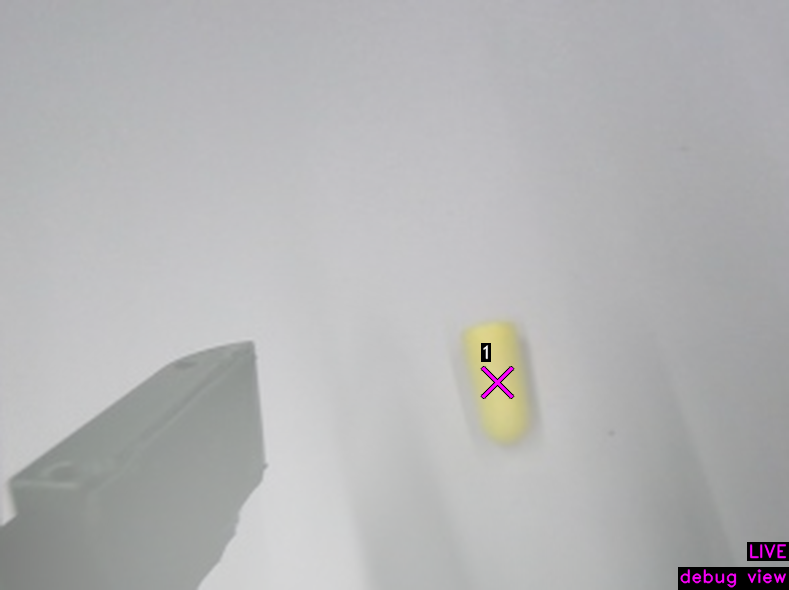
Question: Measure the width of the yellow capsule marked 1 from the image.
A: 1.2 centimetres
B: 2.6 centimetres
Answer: A

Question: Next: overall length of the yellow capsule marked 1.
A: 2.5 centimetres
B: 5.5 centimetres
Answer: A

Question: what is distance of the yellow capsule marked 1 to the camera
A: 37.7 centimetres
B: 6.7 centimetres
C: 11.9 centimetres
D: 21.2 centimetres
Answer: C

